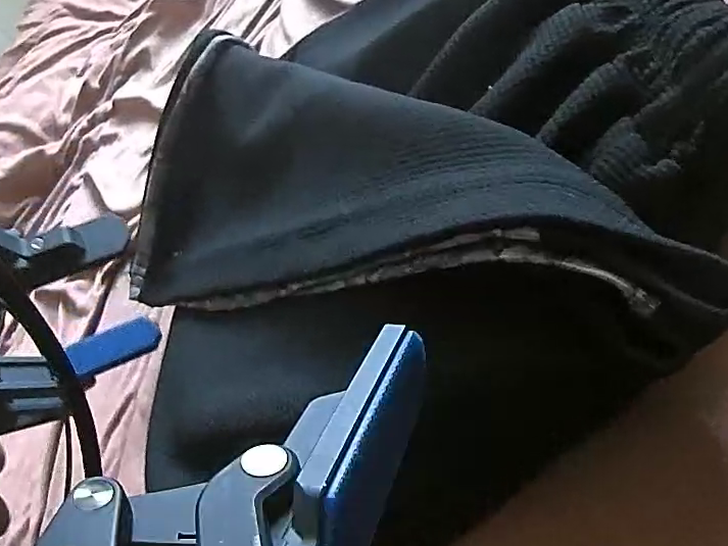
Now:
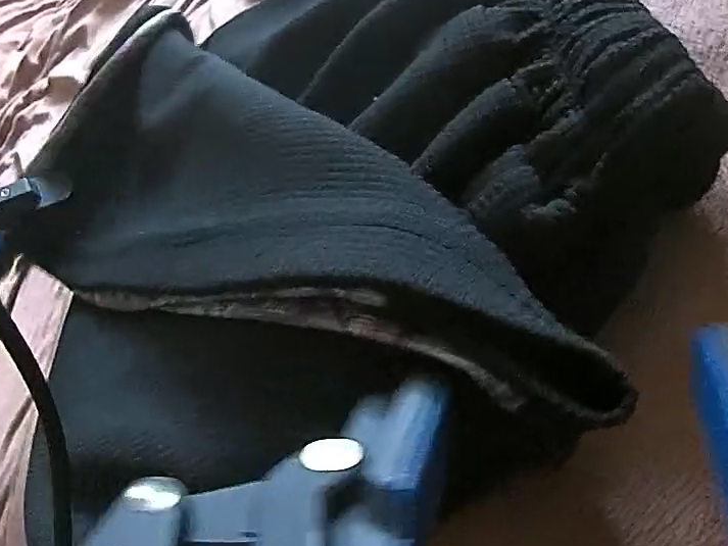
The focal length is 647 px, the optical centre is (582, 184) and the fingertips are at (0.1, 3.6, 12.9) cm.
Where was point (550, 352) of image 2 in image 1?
[680, 261]
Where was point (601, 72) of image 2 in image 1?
[692, 53]
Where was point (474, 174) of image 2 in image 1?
[590, 143]
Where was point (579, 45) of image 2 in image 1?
[669, 32]
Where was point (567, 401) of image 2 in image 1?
[696, 300]
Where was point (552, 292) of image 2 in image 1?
[666, 230]
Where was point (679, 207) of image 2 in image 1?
out of view
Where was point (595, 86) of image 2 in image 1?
[687, 65]
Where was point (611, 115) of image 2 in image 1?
[704, 88]
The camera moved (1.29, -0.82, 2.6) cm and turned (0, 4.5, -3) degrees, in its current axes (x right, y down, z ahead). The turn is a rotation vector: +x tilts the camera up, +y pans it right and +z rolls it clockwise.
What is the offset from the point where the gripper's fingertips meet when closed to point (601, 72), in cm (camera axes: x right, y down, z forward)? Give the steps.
Match in image 1: (692, 53)
Lens distortion: small
With the camera's turn undone = (692, 53) rotated by (0, -4.5, 3) degrees = (647, 59)
Disparity in x = 647 - 601 = 46 px
Pixels from centre = 647 - 582 = 65 px
Depth = (focal length · move right - pixels from centre · move ahead) / disparity = (647 · 1.29 - 65 · 2.6) / 46 = (834.63 - 169) / 46 = 665.63 / 46 = 14.5 cm
Right of the camera = (x - centre x) · depth / focal length = (601 - 582) · 14.5 / 647 = 0.4 cm
Down from the camera = (y - centre y) · depth / focal length = (72 - 184) · 14.5 / 647 = -2.5 cm
Offset = (right, down, depth) - fingertips = (0.4, -2.5, 14.5) - (0.1, 3.6, 12.9) = (0.3, -6.1, 1.6) cm
Would closing now pinch that exact spot? no
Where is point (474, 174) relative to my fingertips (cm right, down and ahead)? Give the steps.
Match in image 1: (590, 143)
Lens distortion: small
With the camera's turn undone = (590, 143) rotated by (0, -4.5, 3) degrees = (541, 142)
Disparity in x = 541 - 474 = 67 px
Pixels from centre = 541 - 582 = -41 px
Depth = (focal length · move right - pixels from centre · move ahead) / disparity = (647 · 1.29 - (-41) · 2.6) / 67 = (834.63 - (-106.6)) / 67 = 941.23 / 67 = 14.0 cm
Right of the camera = (x - centre x) · depth / focal length = (474 - 582) · 14.0 / 647 = -2.3 cm
Down from the camera = (y - centre y) · depth / focal length = (174 - 184) · 14.0 / 647 = -0.2 cm
Offset = (right, down, depth) - fingertips = (-2.3, -0.2, 14.0) - (0.1, 3.6, 12.9) = (-2.4, -3.8, 1.1) cm
Would closing now pinch that exact spot? no
